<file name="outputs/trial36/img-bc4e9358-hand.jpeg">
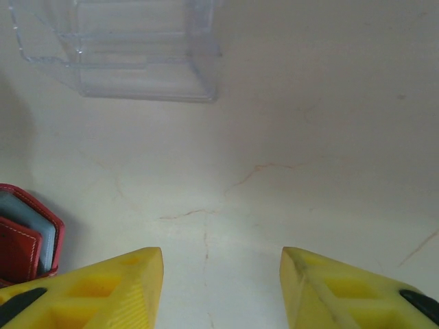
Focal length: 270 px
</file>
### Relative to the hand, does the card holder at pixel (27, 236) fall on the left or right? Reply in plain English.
Hmm, left.

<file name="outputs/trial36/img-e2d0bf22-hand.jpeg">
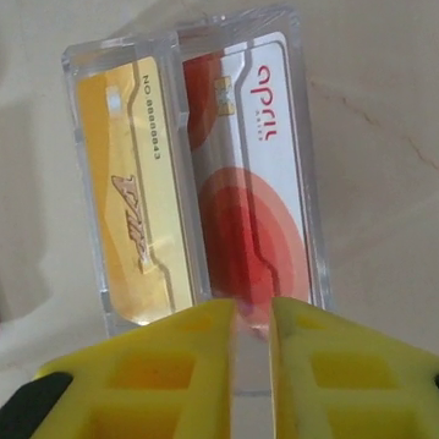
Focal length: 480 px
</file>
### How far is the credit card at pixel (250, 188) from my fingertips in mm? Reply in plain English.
Distance is 47 mm.

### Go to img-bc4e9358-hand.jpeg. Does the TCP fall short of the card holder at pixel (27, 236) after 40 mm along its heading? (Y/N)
Y

